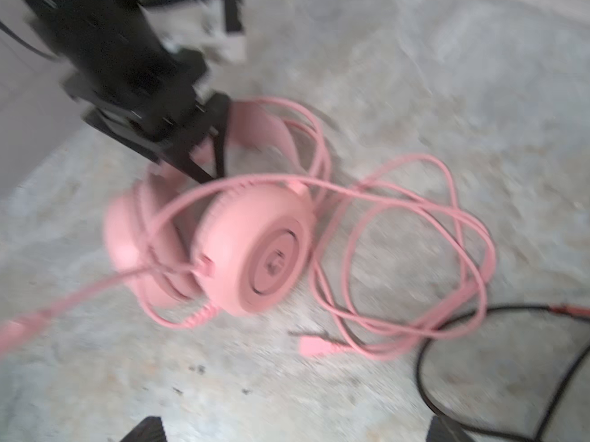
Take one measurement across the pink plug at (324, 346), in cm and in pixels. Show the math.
Real size ≈ 4.3 cm
Edges: (299, 346), (350, 346)
Size in the image = 350 − 299 = 51 px
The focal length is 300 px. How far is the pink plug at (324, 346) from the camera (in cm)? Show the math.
Depth = focal length × real size / size in the image = 300 × 4.3 / 51 = 25.3 cm
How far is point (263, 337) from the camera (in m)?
0.27
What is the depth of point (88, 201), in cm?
36.5
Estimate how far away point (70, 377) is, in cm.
29.5
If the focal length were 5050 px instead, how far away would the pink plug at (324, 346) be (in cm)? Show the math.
Depth = focal length × real size / size in the image = 5050 × 4.3 / 51 = 425.8 cm
